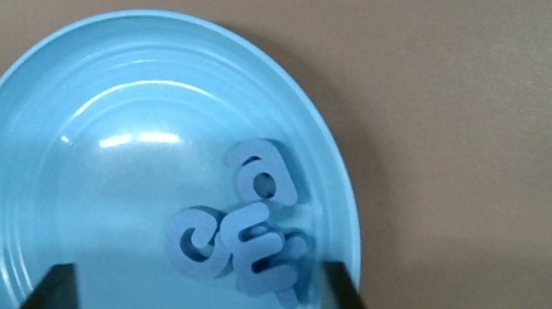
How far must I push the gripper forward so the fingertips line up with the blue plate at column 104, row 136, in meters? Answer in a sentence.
The approach-axis offset between the TCP and the blue plate at column 104, row 136 is 0.096 metres.
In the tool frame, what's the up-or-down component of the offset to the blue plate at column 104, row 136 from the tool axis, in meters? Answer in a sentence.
In the wrist view, the vertical jog that puts the tool tip in line with the blue plate at column 104, row 136 is 0.029 metres up.
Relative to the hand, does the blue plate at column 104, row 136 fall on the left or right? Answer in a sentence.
Relative to the gripper, the blue plate at column 104, row 136 is on the left.
